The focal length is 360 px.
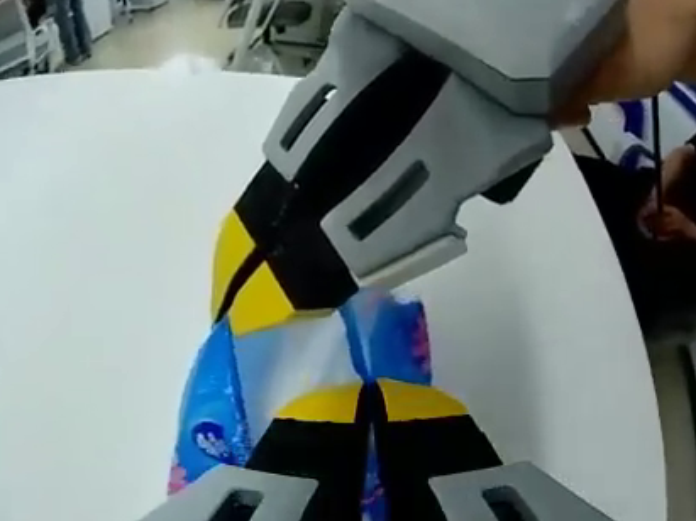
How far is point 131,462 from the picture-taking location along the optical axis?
148 mm

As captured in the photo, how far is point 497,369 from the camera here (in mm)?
205

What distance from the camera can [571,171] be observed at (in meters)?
0.347

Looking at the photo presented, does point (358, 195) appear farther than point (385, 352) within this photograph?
No

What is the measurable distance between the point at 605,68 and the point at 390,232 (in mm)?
73

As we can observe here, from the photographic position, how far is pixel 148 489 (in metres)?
0.141

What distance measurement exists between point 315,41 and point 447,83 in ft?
7.642

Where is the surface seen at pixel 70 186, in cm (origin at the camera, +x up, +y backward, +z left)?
(6.1, -26.1, 26.8)

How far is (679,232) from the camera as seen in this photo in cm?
51.9

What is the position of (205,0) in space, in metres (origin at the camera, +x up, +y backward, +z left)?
(3.053, -3.228, 1.808)

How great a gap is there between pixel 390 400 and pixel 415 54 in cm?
9.9

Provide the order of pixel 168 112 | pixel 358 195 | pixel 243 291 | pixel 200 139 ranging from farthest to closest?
1. pixel 168 112
2. pixel 200 139
3. pixel 243 291
4. pixel 358 195

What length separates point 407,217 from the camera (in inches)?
3.47

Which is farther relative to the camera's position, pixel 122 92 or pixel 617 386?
pixel 122 92

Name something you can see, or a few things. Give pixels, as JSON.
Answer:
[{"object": "soft blue-and-white plastic pack", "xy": [310, 359]}, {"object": "white table", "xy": [39, 261]}]

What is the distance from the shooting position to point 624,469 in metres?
0.157

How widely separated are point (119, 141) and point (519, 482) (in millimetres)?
406

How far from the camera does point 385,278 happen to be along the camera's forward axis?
0.094 meters
